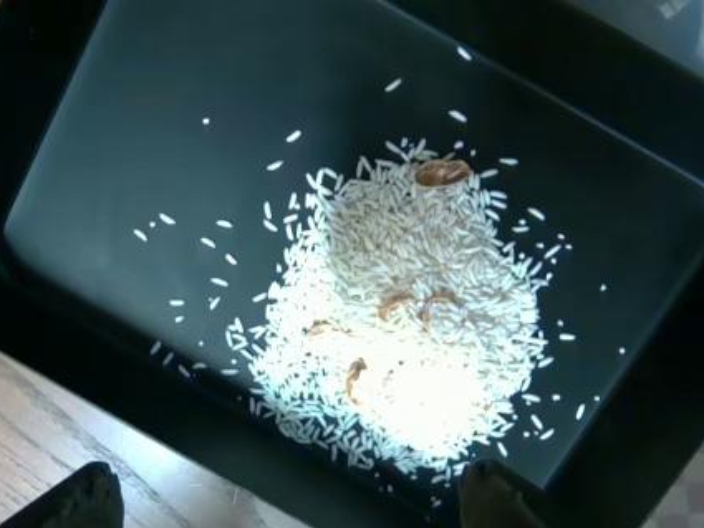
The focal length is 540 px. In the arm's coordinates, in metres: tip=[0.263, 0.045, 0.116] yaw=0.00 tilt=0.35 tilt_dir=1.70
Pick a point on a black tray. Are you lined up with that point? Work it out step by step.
Black tray: at (40, 273)
Going straight down, the gripper lands at: (298, 348)
Error right in the image ~ -0.108 m
Error up in the image ~ 0.029 m
Image right, in the arm's axes = (cos(yaw), sin(yaw)) = (cos(0.00), sin(0.00)) = (1.000, 0.000)
Image up, in the arm's axes = (-sin(yaw), cos(yaw)) = (0.000, 1.000)
Move = error right * image right + error up * image up = -0.108 * (1.000, 0.000) + 0.029 * (0.000, 1.000) = (-0.108, 0.029) m
New position = tip + move = (0.263, 0.045) + (-0.108, 0.029) = (0.155, 0.074) m
Distance to move = sqrt((-0.108)**2 + 0.029**2) = 0.112 m
Lined up (within 0.02 m)? 0.112 >= 0.02, so no
